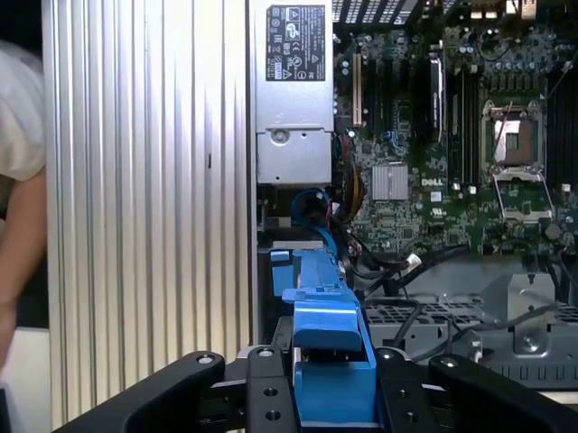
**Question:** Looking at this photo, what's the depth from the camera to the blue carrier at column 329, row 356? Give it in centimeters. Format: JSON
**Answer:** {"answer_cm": 11.0}

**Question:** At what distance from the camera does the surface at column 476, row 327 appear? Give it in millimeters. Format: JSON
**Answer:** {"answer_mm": 338}

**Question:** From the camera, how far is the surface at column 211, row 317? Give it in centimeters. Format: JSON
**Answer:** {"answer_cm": 47.5}

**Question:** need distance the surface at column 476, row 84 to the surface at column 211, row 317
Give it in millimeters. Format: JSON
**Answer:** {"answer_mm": 445}

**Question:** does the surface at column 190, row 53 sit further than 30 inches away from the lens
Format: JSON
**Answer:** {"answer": false}

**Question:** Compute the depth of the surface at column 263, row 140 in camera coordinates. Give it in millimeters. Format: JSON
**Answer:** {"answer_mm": 301}

